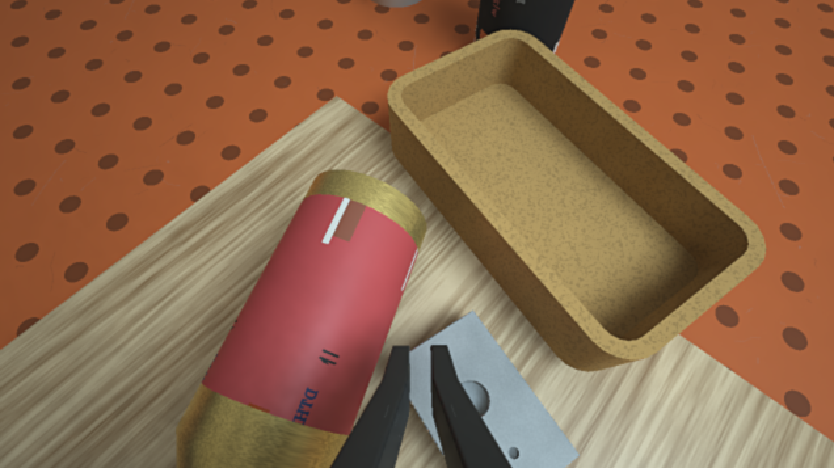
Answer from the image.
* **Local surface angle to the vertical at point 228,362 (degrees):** 60 degrees
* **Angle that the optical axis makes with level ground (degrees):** 62 degrees
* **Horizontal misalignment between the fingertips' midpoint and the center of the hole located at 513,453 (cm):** 5.4cm
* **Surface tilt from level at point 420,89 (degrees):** 90 degrees
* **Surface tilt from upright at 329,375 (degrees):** 49 degrees
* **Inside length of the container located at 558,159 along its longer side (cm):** 18.9cm
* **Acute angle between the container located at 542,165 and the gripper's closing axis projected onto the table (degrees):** 56 degrees
